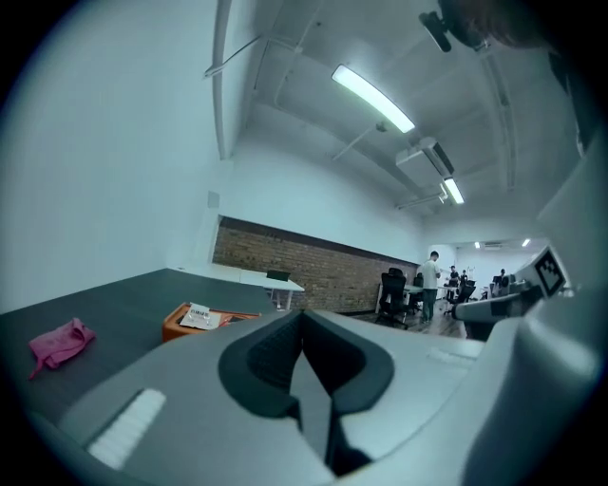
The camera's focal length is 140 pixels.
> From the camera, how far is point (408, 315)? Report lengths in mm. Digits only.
2689
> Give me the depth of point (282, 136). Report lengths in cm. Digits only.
209.2
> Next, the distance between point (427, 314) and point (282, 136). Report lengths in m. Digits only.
4.483
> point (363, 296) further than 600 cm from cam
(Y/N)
N.
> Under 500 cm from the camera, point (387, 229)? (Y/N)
Y.
